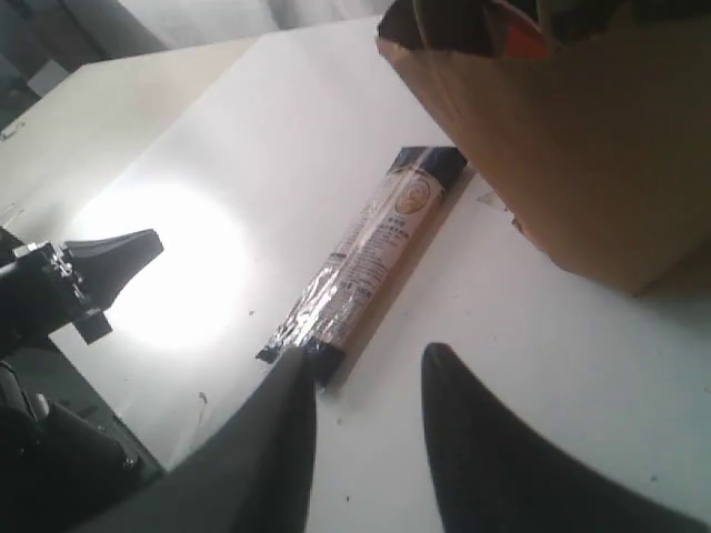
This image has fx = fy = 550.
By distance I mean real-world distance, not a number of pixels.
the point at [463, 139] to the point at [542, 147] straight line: 6.3 cm.
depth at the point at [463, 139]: 33.3 cm.
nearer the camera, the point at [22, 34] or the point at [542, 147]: The point at [542, 147].
